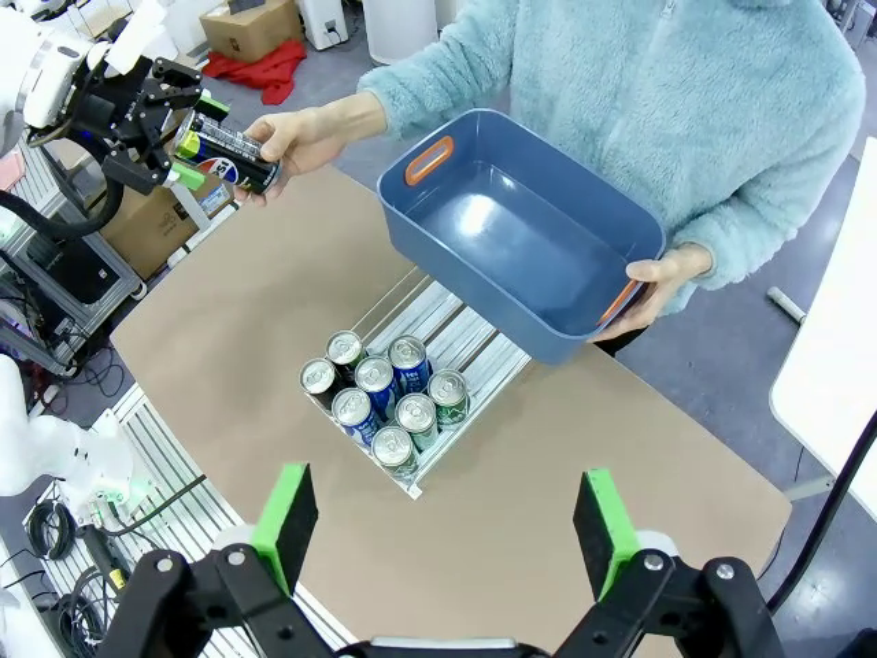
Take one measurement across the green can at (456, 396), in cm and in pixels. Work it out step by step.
Actual size ≈ 4.4 cm
Edge pixels: (435, 402), (468, 393)
Size in pixels = √((468 − 435)² + (402 − 393)²) = 34 px
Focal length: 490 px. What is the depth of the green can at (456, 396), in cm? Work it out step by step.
Distance = focal length × actual size / size in pixels = 490 × 4.4 / 34 = 63.4 cm
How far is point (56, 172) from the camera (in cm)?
143.7
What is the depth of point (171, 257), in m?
1.990
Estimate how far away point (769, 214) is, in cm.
51.0
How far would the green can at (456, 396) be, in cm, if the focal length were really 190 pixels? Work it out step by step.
Distance = focal length × actual size / size in pixels = 190 × 4.4 / 34 = 24.6 cm
